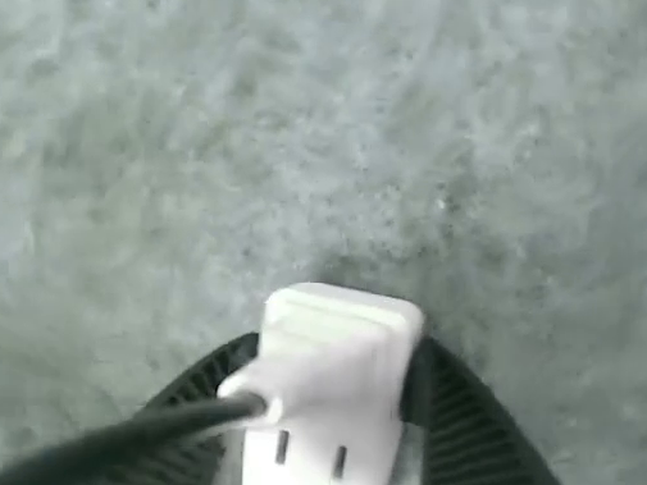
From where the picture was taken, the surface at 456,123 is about 12.2 centimeters away.
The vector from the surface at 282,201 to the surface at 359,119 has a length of 2.5 centimeters.
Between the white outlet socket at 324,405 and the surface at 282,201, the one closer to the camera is the white outlet socket at 324,405.
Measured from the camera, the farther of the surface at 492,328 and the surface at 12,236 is the surface at 12,236.
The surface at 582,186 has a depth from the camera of 11.4 centimeters.
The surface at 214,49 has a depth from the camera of 13.9 centimeters.
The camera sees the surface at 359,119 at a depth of 12.8 centimeters.
